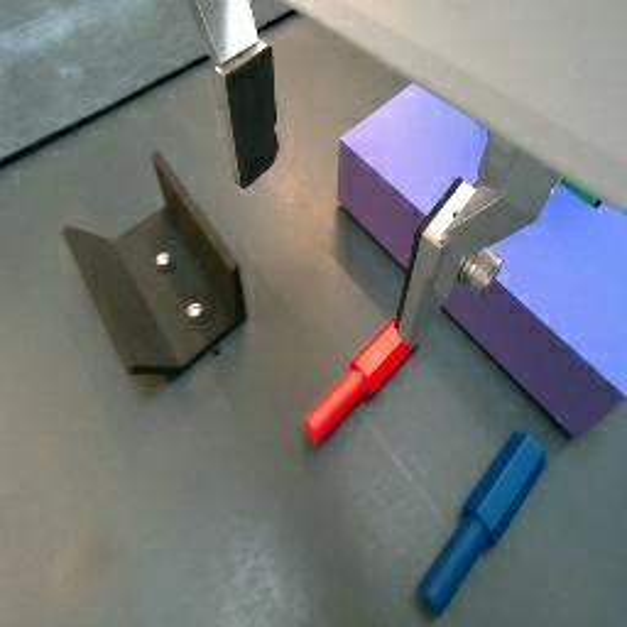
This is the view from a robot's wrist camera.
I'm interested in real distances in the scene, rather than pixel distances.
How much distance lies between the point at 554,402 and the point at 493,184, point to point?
Around 21.0cm.
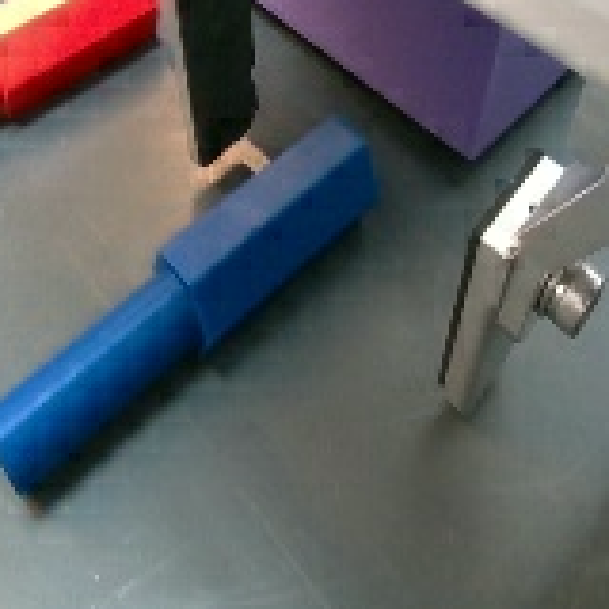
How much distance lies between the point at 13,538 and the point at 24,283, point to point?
Around 5.4cm.
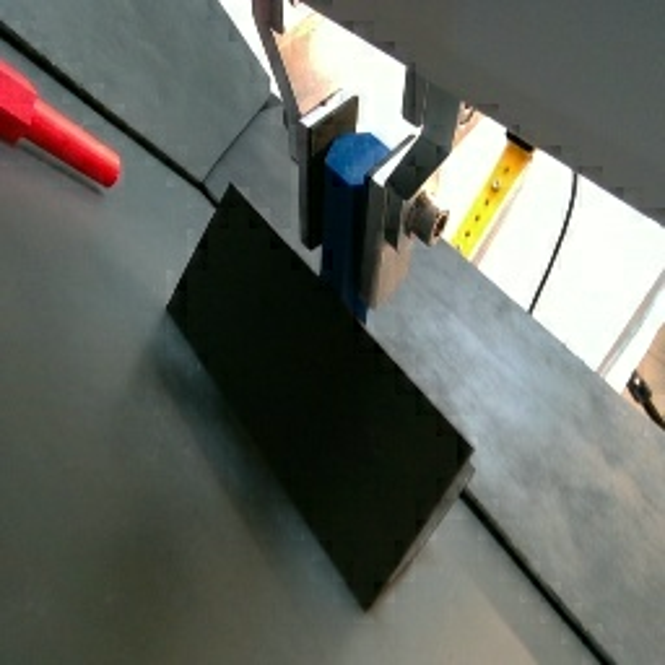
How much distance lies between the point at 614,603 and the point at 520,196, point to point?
Around 38.2cm.
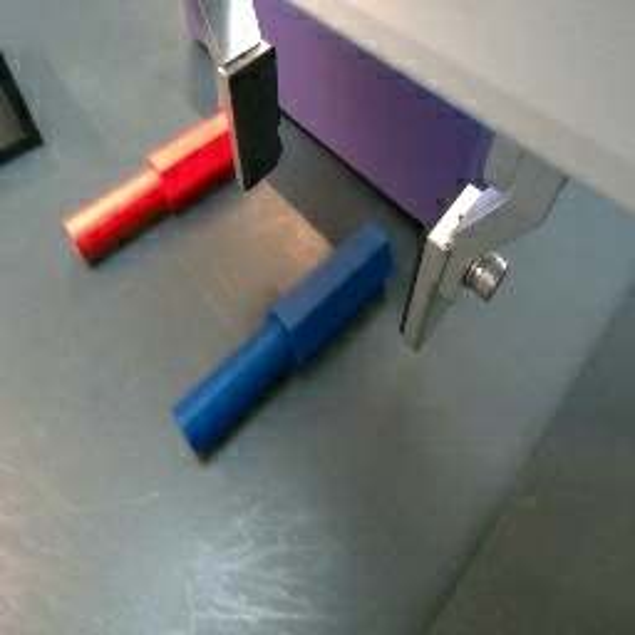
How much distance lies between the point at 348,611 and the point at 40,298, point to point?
Around 16.6cm.
